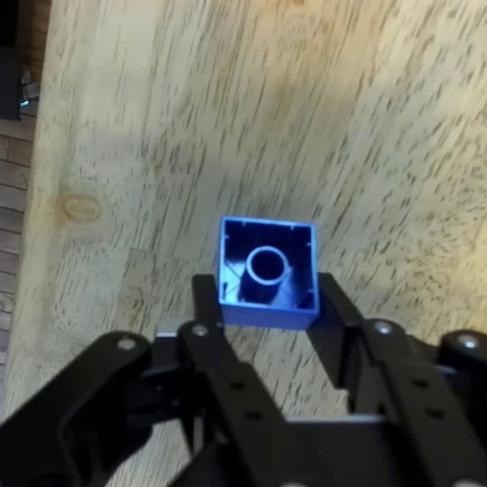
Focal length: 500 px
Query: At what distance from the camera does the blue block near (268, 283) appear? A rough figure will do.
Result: It's about 0.15 metres away.
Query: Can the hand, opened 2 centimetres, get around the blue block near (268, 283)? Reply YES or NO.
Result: NO
